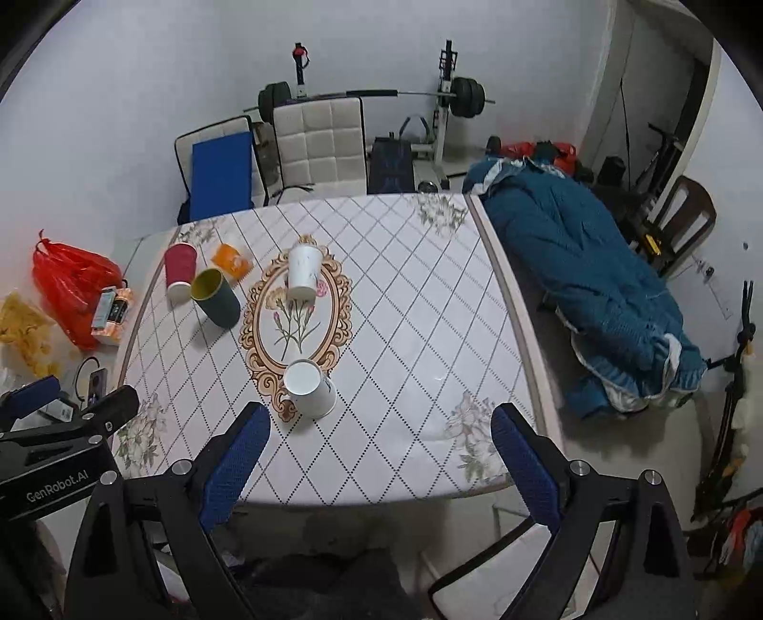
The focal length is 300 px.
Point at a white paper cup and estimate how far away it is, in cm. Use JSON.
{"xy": [311, 390], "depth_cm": 36.5}
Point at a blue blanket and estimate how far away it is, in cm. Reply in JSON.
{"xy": [626, 319], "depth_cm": 79.9}
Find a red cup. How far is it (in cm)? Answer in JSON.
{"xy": [181, 254], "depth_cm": 52.8}
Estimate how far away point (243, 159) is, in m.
0.998
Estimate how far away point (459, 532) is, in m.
0.870
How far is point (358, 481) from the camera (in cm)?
37.9
